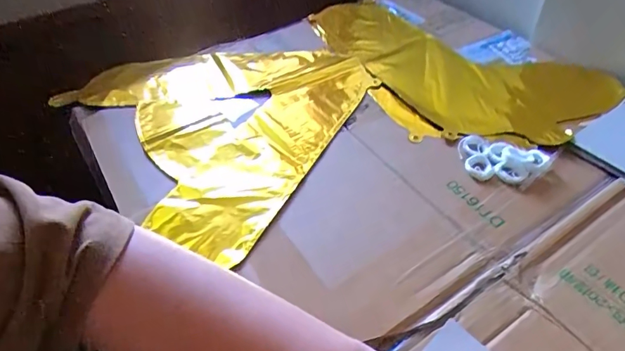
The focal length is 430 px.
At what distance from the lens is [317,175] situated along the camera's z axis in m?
0.430

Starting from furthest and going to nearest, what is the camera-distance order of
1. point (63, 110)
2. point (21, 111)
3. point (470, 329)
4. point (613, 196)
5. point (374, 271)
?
point (63, 110), point (21, 111), point (613, 196), point (374, 271), point (470, 329)

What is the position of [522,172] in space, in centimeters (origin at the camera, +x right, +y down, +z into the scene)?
(20.8, -0.3, 42.1)

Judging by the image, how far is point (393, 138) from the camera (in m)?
0.470

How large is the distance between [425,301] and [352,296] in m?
0.057

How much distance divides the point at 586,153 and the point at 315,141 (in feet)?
0.918

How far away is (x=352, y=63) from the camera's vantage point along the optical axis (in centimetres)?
57.0

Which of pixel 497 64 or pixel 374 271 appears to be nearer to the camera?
pixel 374 271

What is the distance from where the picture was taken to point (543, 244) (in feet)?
1.207

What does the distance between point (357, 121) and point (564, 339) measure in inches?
11.41

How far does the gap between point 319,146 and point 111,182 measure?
23.5 centimetres

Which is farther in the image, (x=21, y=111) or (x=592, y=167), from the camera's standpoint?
(x=21, y=111)

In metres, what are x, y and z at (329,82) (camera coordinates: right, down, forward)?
(0.023, -0.121, 0.552)

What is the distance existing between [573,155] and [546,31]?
0.840 ft

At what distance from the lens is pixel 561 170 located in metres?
0.427

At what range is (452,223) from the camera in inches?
15.20

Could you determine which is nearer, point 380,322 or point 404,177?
point 380,322

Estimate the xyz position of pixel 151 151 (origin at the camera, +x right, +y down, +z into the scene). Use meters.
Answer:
(-0.175, -0.026, 0.464)

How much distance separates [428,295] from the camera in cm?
33.8

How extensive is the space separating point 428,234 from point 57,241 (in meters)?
0.283

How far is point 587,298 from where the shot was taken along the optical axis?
1.090 feet

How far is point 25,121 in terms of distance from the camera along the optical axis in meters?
0.491

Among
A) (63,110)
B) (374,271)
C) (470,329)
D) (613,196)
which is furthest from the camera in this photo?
(63,110)
